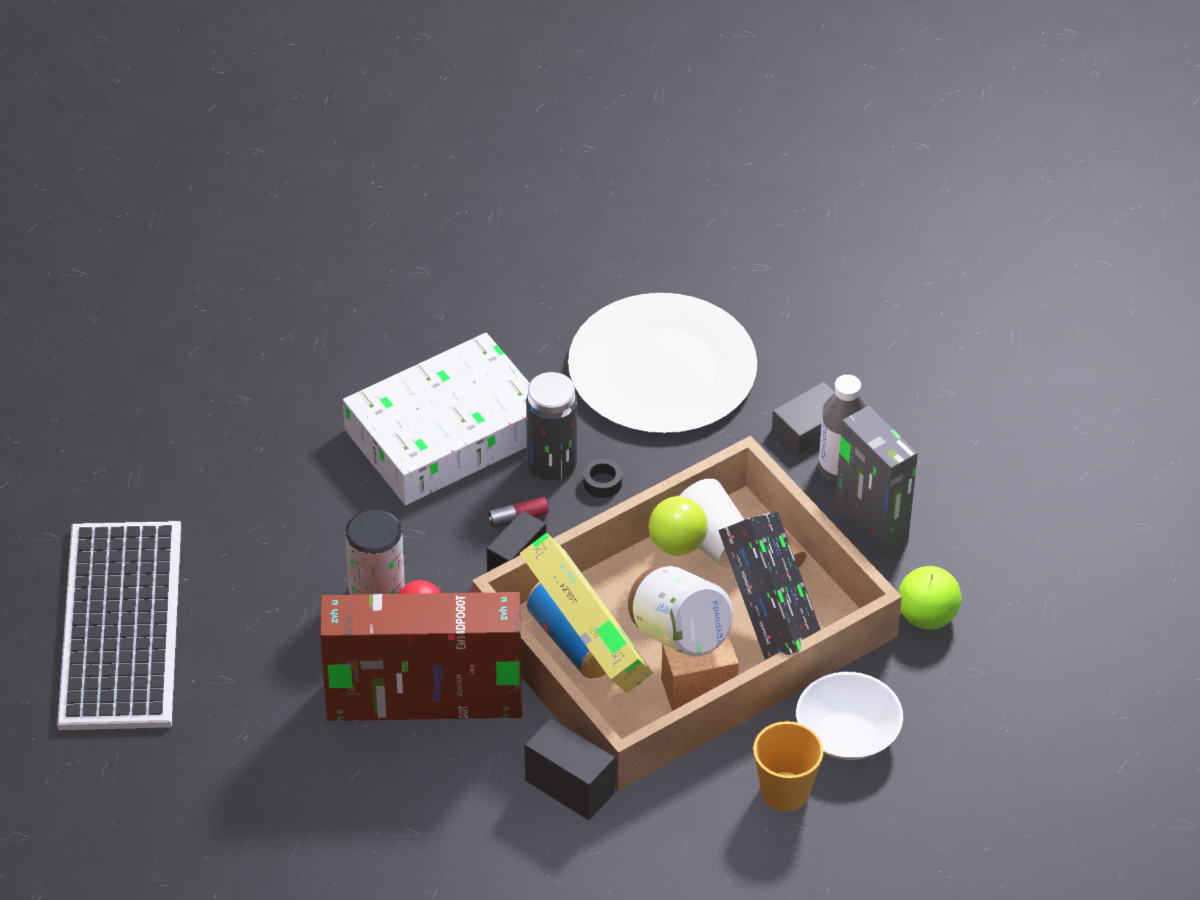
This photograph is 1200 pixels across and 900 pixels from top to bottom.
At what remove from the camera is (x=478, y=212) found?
487.4 centimetres

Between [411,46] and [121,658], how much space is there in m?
1.105

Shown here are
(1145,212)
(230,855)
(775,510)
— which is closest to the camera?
(230,855)

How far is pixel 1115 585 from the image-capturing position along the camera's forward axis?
176.04 inches

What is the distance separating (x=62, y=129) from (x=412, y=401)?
720mm

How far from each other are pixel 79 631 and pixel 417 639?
440mm

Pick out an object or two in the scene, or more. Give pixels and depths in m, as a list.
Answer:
- bowl (851, 714): 4.338 m

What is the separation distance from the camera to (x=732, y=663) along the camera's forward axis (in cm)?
430.0

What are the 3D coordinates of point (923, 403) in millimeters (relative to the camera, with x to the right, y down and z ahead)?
(402, -58, 4660)

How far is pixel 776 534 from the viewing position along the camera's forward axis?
14.324ft

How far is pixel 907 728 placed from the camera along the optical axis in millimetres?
4330

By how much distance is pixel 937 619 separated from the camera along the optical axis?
172.67 inches

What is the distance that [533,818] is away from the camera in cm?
424.3

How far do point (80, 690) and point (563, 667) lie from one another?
0.560 meters

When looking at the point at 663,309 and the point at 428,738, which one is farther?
the point at 663,309

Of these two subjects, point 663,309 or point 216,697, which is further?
point 663,309

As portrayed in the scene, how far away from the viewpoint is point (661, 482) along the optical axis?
4474 mm

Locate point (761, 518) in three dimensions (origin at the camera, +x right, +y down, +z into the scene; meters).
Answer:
(0.187, 0.079, 4.344)
